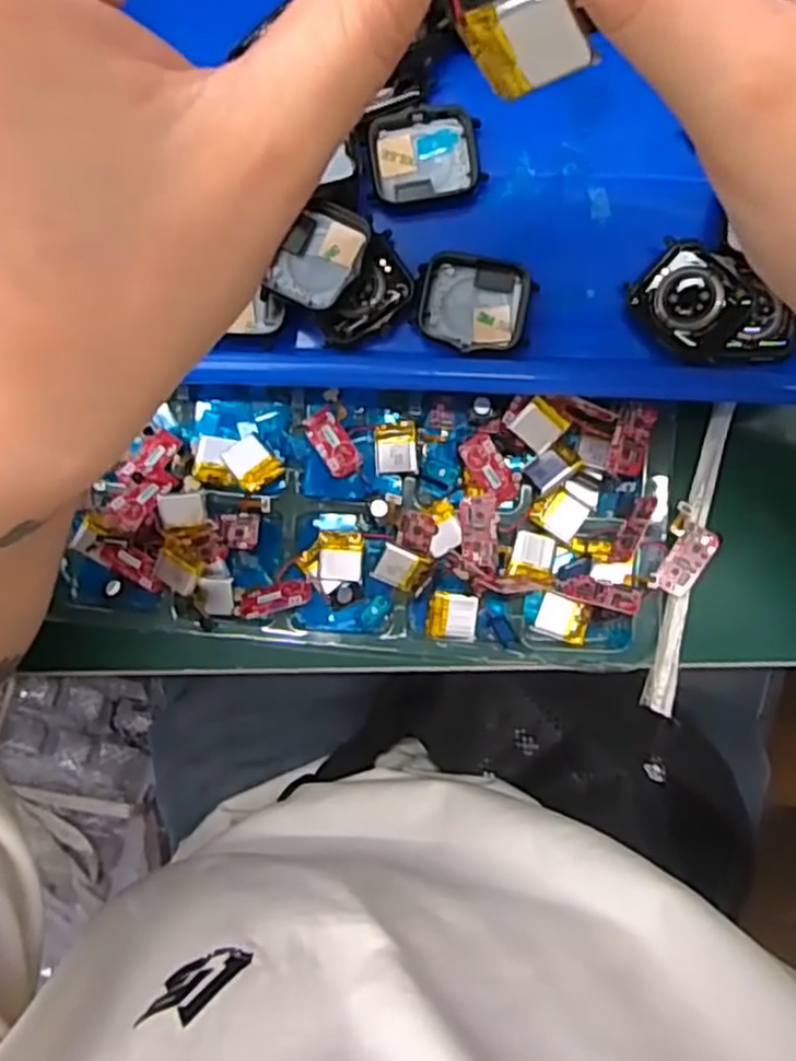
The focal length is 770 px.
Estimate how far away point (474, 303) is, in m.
0.302
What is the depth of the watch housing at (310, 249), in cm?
30.4
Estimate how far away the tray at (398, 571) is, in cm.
31.9
